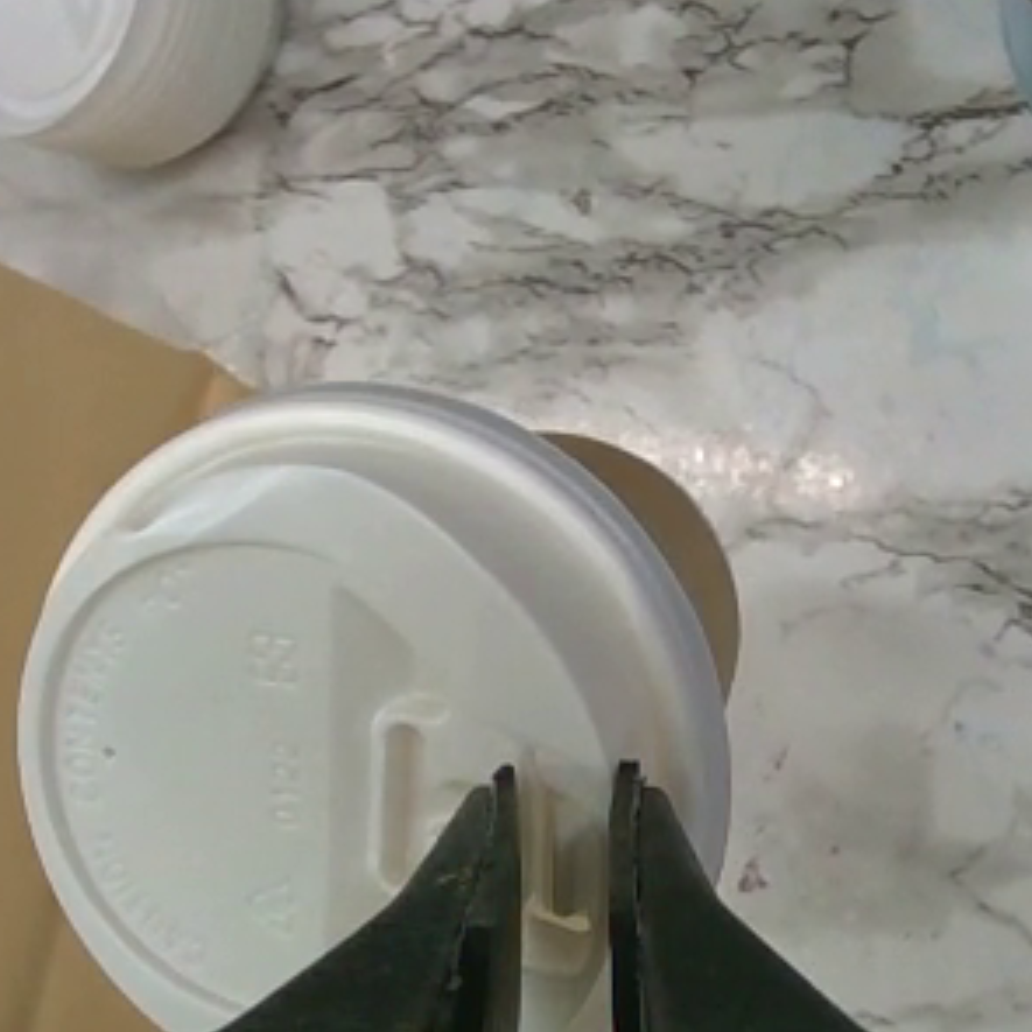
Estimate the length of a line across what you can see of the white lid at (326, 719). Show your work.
Real size ≈ 8.5 cm
Endpoints: (27, 683), (725, 769)
Size in the image = √((725 - 27)² + (769 - 683)²) = 703 px
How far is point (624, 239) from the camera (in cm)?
36.3
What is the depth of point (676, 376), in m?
0.358
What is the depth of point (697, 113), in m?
0.358
